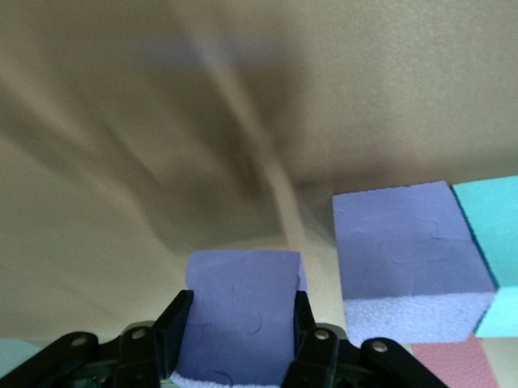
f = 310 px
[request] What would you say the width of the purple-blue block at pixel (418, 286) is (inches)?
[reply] approximately 2.3 inches
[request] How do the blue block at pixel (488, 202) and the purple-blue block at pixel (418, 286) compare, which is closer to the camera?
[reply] the purple-blue block
